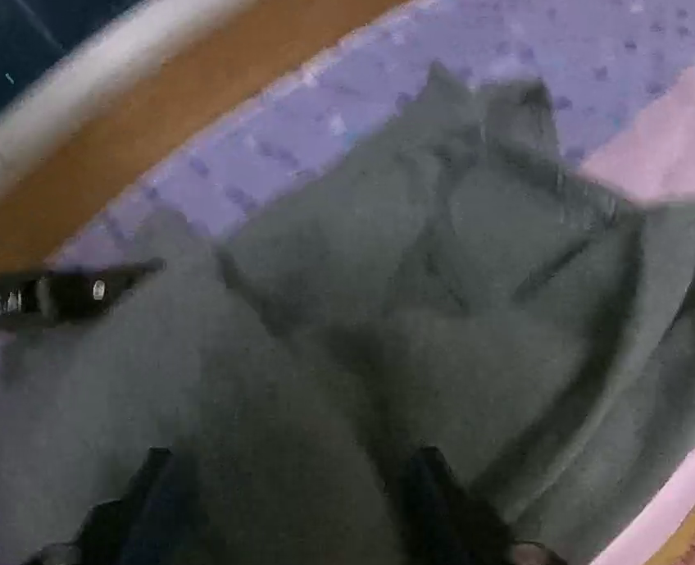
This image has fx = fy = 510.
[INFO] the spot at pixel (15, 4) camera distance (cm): 36.7
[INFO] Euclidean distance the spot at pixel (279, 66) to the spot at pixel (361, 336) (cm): 34.5
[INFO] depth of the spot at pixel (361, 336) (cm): 16.9
